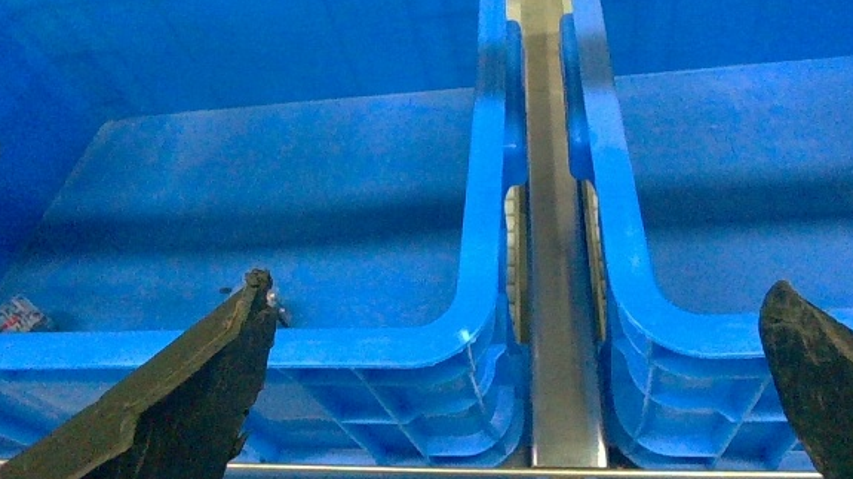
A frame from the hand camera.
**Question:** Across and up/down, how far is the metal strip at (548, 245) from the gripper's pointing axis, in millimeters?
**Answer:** Right: 44mm and down: 174mm.

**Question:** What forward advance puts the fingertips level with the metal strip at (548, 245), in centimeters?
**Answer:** About 24.7cm.

